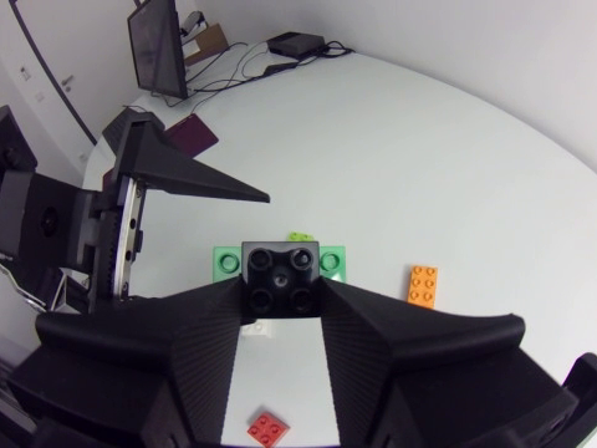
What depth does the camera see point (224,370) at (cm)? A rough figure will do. 8 cm
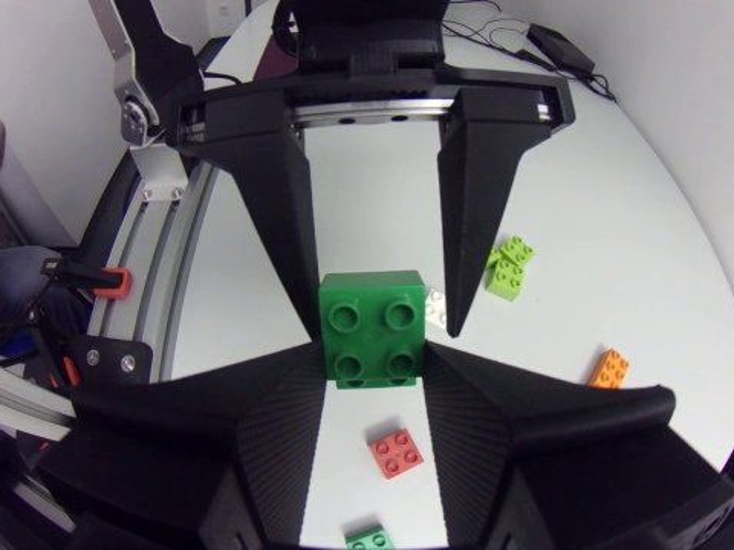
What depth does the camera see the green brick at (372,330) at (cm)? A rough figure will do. 11 cm
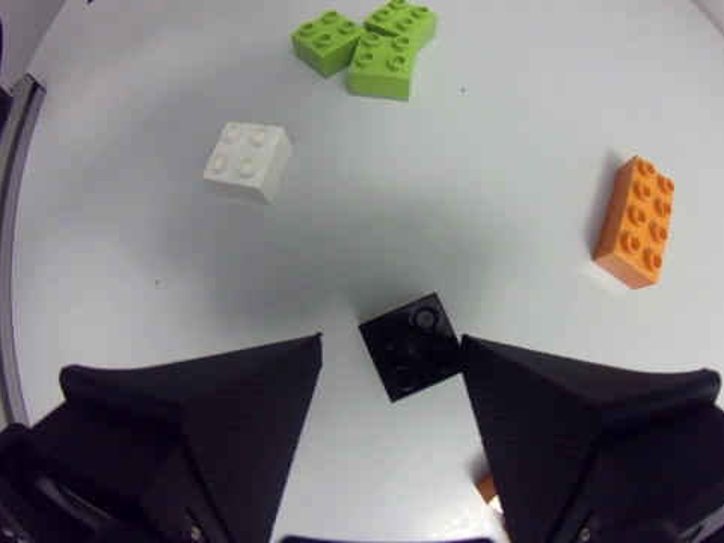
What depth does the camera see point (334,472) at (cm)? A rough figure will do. 13 cm
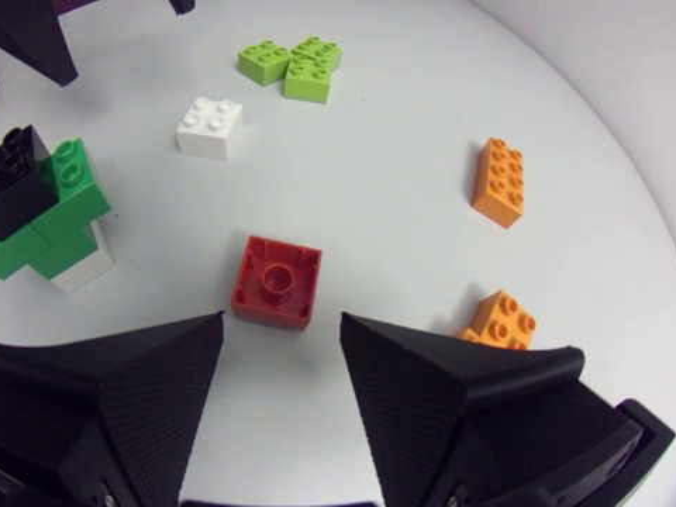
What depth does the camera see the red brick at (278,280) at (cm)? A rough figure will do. 13 cm
